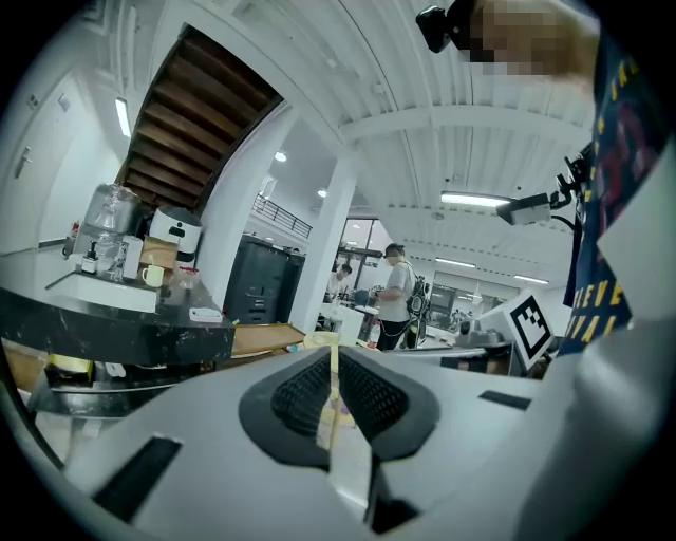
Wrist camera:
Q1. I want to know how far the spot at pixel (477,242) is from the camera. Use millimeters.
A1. 3040 millimeters

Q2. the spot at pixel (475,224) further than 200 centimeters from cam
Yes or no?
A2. yes

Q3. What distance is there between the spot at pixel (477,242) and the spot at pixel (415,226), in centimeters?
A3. 158.8 centimeters

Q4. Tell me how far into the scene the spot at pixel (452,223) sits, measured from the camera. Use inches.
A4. 108.7 inches

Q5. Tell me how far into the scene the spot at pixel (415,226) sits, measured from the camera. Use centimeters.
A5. 350.4 centimeters

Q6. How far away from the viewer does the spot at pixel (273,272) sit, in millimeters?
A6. 1571 millimeters

